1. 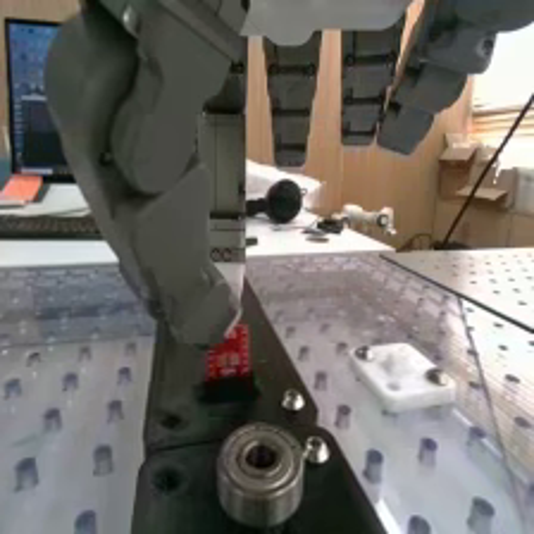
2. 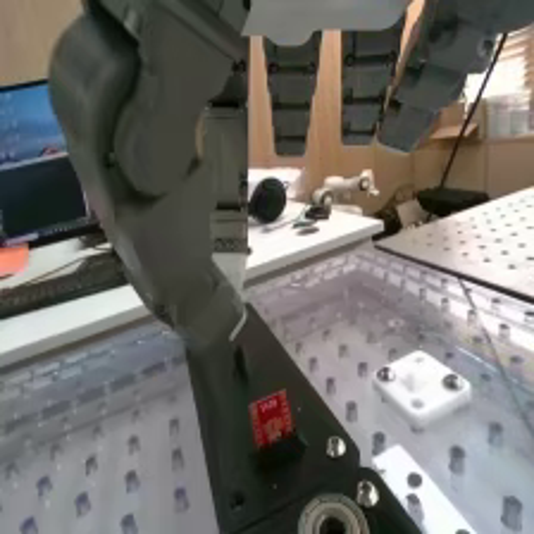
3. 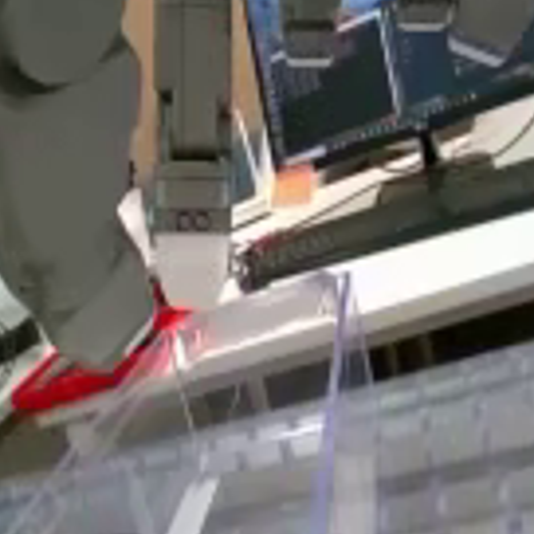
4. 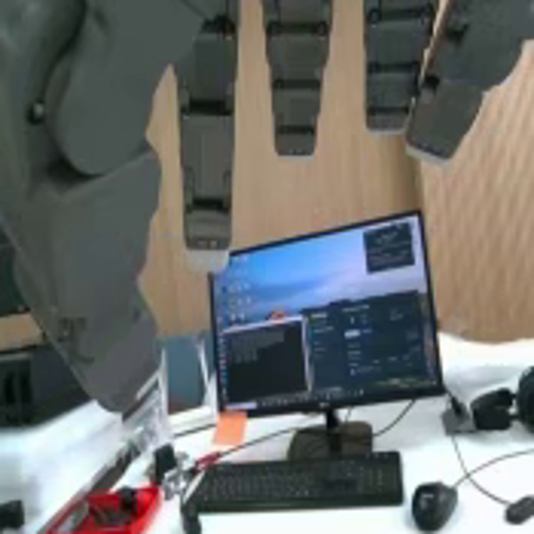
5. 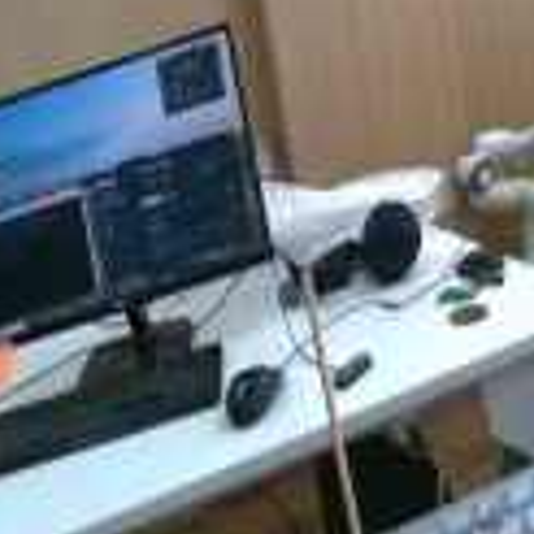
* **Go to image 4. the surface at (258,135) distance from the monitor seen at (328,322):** 194.0 centimeters
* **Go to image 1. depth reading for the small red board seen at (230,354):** 14.6 centimeters
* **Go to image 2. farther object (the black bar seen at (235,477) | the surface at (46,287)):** the surface at (46,287)
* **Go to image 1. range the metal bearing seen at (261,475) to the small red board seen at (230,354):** 6.4 centimeters
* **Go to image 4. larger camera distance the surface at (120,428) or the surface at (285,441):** the surface at (120,428)
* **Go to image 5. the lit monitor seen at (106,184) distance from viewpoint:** 104.8 centimeters
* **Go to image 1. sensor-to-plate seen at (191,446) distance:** 11.6 centimeters
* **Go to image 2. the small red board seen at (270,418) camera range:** 16.3 centimeters
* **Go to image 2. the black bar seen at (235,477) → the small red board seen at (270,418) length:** 2.7 centimeters
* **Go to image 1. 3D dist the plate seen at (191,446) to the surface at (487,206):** 315.6 centimeters
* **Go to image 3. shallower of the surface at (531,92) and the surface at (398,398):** the surface at (398,398)
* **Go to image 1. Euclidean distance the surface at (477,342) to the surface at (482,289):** 11.9 centimeters
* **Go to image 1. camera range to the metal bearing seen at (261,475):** 8.4 centimeters
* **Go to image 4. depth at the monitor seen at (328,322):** 102.2 centimeters
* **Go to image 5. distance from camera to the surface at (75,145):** 104.4 centimeters
